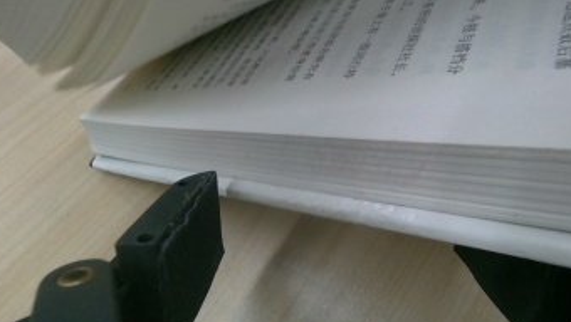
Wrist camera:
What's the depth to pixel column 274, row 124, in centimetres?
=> It's 8.1 cm away.
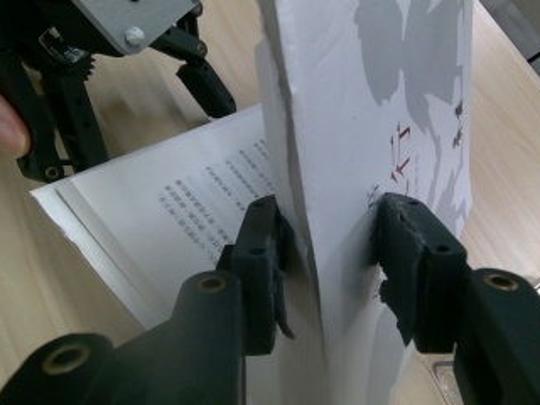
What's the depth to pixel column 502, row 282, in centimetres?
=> It's 6.6 cm away.
